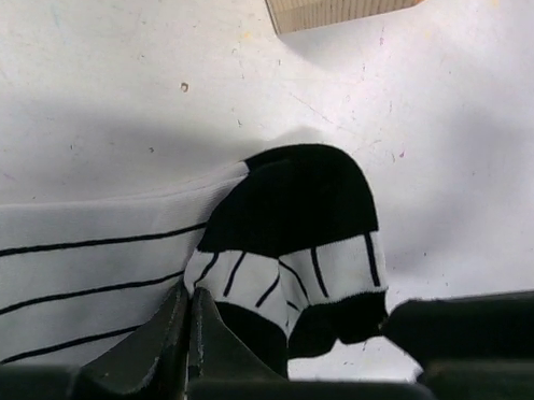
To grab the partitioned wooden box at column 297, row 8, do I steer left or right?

right

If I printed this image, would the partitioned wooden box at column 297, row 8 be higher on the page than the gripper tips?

yes

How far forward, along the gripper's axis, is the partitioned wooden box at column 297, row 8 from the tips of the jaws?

63 millimeters

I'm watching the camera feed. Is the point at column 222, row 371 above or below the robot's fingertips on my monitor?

below

